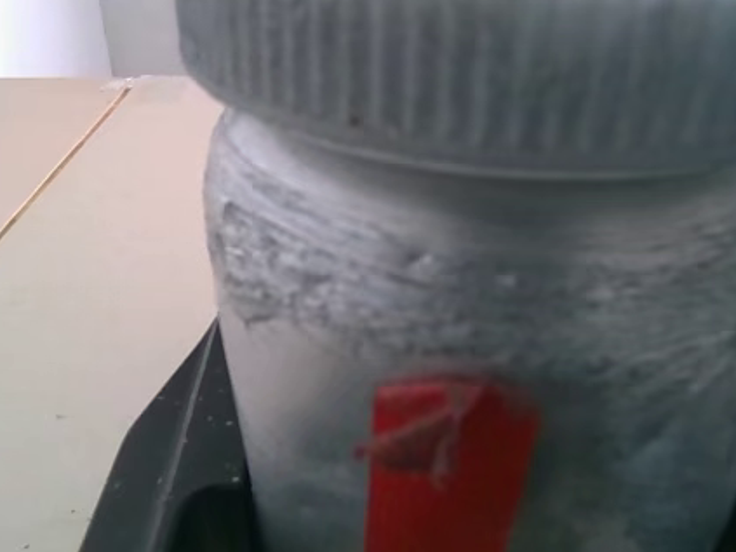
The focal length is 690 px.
For this image, determine the depth of the grey ribbed lid at <538, 2>. [cm] No need to be exact. 5
the depth at the point at <458, 437>? [cm] No need to be exact. 6
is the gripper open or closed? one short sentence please it looks open, with the dark parts at the lower left and right edges spread apart.
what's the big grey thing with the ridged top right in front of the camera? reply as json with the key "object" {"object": "a jar or bottle with a screw-on lid"}
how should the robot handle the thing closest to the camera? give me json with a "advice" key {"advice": "grip it evenly around the sides of the body, keep it upright, and avoid twisting the top or scraping the worn surface"}
Guess how far the point at <348, 269> is from the lens. [cm] No need to be exact. 6
Looking at this photo, what's the depth of the point at <234, 523>? [cm] No need to be exact. 6
